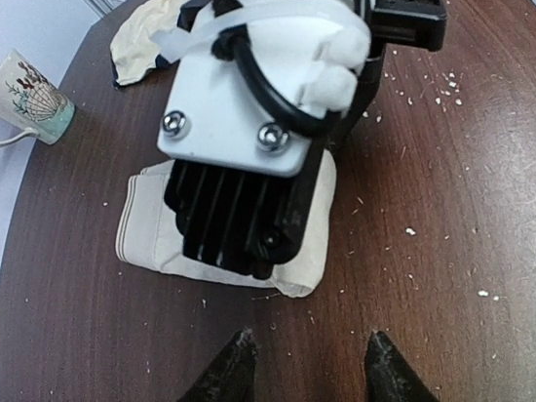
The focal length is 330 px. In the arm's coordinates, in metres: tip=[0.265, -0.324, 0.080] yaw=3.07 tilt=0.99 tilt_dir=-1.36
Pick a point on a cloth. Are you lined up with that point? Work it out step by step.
Cloth: at (134, 53)
Spot straight below the gripper: (361, 345)
Gap right in the image ≈ -0.253 m
Gap up in the image ≈ 0.313 m
Image right, in the arm's axes = (cos(yaw), sin(yaw)) = (cos(3.07), sin(3.07)) = (-0.997, 0.072)
Image up, in the arm's axes = (-sin(yaw), cos(yaw)) = (-0.072, -0.997)
Move = gap right × image right + gap up × image up = -0.253 × (-0.997, 0.072) + 0.313 × (-0.072, -0.997) = (0.230, -0.330) m
Target = tip + move = (0.265, -0.324) + (0.230, -0.330) = (0.495, -0.654) m
Length of the move = √(0.230² + (-0.330)²) = 0.402 m
Lined up (within 0.02 m)? 0.402 ≥ 0.02, so no
